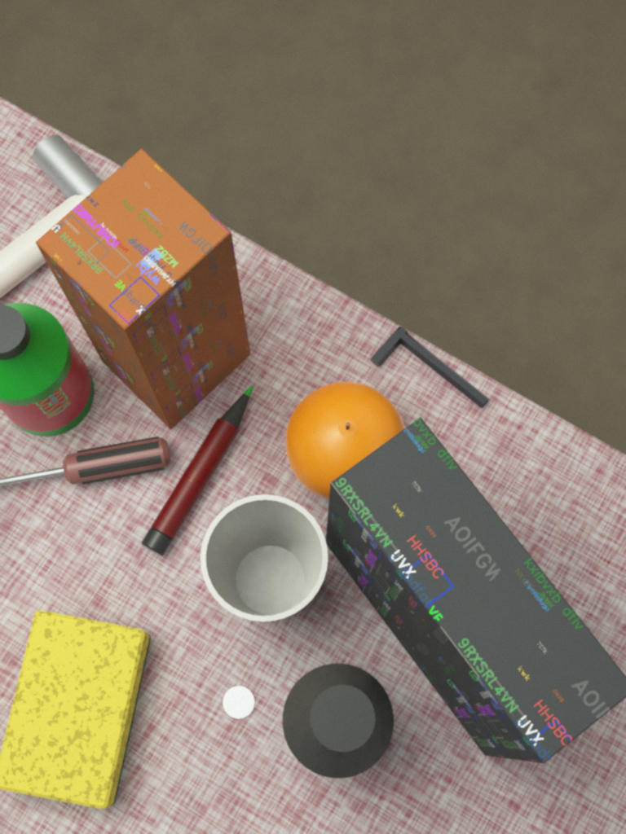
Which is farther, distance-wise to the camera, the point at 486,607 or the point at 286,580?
the point at 286,580

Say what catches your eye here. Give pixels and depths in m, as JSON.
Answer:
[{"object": "marker", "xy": [196, 477], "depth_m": 0.792}, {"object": "bottle", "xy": [337, 721], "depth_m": 0.545}]

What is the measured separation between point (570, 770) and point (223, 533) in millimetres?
274

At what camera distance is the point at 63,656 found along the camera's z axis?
74.6cm

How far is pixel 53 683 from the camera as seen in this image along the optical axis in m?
0.742

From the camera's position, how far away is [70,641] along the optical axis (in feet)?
2.455

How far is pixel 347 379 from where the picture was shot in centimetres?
82.8

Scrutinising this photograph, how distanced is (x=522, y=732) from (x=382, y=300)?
106.4cm

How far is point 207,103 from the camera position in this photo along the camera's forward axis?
1665 millimetres

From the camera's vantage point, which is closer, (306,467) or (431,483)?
(431,483)

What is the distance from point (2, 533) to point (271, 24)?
111.4 centimetres

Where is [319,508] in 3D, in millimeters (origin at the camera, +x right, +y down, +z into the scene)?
(5, 62, 805)

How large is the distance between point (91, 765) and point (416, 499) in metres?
0.286

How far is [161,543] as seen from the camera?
2.565 feet

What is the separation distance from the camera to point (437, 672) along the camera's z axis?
70.7cm

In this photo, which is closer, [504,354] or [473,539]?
[473,539]

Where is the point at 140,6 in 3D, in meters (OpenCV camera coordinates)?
(-0.248, -0.593, 1.705)

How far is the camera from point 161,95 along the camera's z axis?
5.473ft
